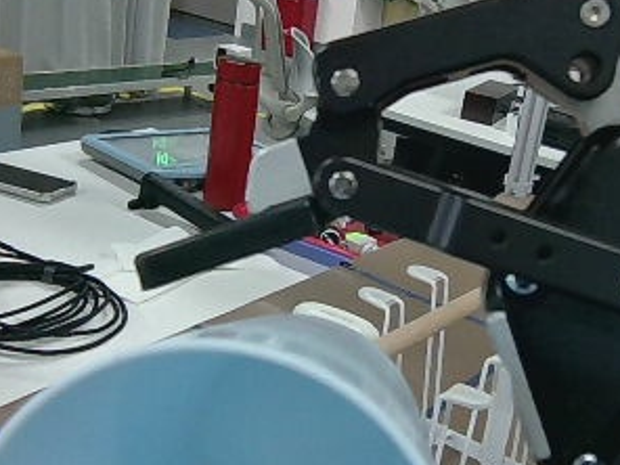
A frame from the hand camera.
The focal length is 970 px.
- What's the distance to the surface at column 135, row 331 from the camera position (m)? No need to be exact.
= 1.06
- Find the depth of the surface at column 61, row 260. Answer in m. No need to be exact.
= 1.20
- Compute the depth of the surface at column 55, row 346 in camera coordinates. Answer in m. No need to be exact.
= 1.00
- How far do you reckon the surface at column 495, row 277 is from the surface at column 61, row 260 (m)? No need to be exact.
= 1.07
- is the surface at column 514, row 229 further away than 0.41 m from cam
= no
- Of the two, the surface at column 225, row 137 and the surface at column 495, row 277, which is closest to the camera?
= surface at column 495, row 277
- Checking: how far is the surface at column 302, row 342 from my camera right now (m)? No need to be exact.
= 0.17
